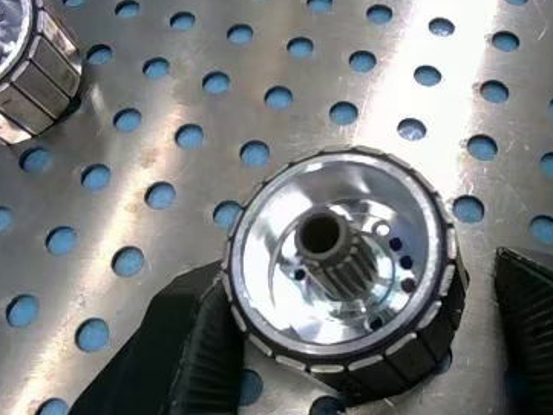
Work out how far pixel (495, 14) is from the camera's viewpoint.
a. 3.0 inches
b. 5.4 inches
b. 5.4 inches
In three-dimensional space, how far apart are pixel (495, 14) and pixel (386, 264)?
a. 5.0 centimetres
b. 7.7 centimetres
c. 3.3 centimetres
b. 7.7 centimetres
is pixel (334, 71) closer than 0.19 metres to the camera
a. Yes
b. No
a. Yes
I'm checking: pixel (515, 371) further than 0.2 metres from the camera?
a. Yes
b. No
b. No
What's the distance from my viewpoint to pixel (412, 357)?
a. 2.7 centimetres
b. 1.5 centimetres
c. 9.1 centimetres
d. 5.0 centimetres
c. 9.1 centimetres
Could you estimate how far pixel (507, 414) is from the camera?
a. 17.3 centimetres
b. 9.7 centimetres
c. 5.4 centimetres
b. 9.7 centimetres
